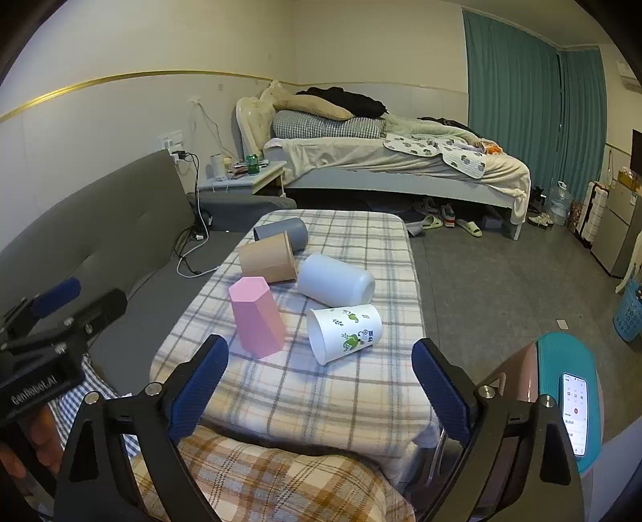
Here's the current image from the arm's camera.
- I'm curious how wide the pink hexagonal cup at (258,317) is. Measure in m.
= 0.058
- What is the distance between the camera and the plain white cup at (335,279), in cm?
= 35.1
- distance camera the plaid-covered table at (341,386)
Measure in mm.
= 278
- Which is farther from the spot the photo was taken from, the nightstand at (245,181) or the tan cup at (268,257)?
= nightstand
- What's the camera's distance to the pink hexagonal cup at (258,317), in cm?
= 28.6
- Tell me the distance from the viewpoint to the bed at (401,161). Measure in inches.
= 57.3
